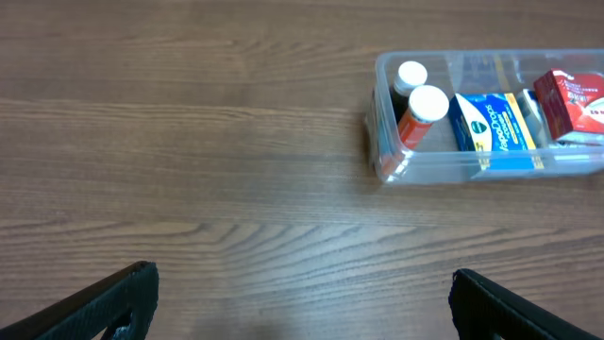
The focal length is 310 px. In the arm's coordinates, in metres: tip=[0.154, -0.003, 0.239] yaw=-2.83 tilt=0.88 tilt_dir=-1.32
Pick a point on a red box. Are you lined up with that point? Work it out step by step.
Red box: pixel (569, 93)
Where the gripper would land if it went straight down: (285, 299)
Gap right in the image ~ 0.323 m
Gap up in the image ~ 0.222 m
Image right, in the arm's axes = (cos(yaw), sin(yaw)) = (cos(-2.83), sin(-2.83)) = (-0.952, -0.307)
Image up, in the arm's axes = (-sin(yaw), cos(yaw)) = (0.307, -0.952)
Move = gap right * image right + gap up * image up = 0.323 * (-0.952, -0.307) + 0.222 * (0.307, -0.952) = (-0.239, -0.311) m
Goal = tip + move = (0.154, -0.003) + (-0.239, -0.311) = (-0.085, -0.314) m
Distance to move = sqrt((-0.239)**2 + (-0.311)**2) = 0.392 m
Lined up (within 0.02 m)? 0.392 >= 0.02, so no
